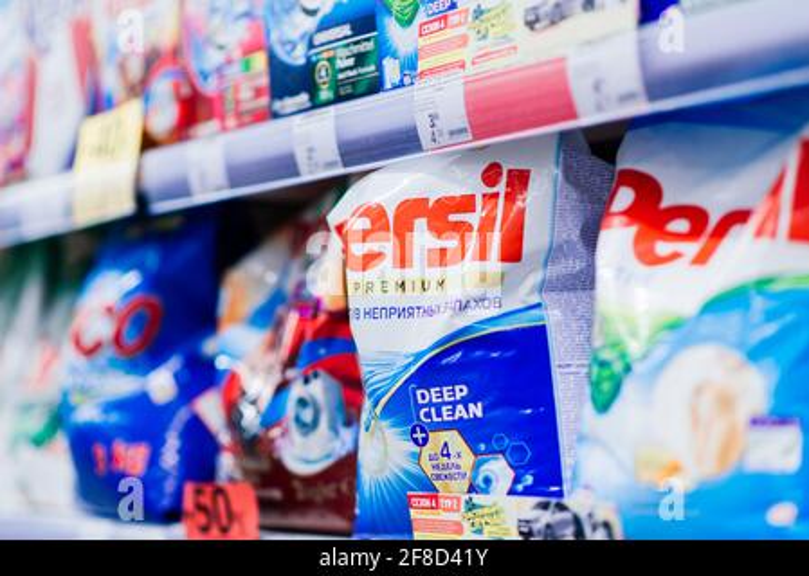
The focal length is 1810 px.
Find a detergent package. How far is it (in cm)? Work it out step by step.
Pixel: (471, 323)
Opposite edges: (409, 535), (499, 146)
Apparent size = sqrt((499 - 409)**2 + (535 - 146)**2) = 399 px
Actual size ~ 31.8 cm
Distance from the camera = focal length * actual size / apparent size = 1810 * 31.8 / 399 = 144.3 cm
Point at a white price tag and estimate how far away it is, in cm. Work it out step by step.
Pixel: (606, 76)
Opposite edges: (579, 116), (636, 36)
Apparent size = sqrt((636 - 579)**2 + (116 - 36)**2) = 98 px
Actual size ~ 7.1 cm
Distance from the camera = focal length * actual size / apparent size = 1810 * 7.1 / 98 = 131.1 cm
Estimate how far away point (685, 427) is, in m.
1.276
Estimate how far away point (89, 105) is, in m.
1.849
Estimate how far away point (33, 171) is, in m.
1.890
